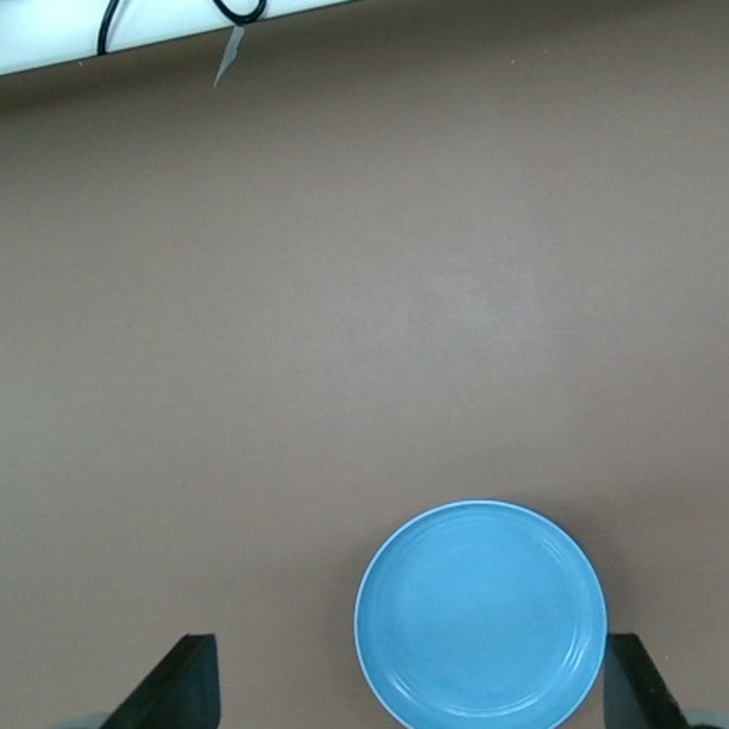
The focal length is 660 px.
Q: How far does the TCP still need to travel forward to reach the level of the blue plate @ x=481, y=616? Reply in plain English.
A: Something like 35.4 centimeters.
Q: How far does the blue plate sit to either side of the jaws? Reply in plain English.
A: 3.1 centimeters right, more or less.
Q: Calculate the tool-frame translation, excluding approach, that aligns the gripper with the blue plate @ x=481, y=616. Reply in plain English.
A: The gripper should go 3.1 centimeters right and 14.5 centimeters down.
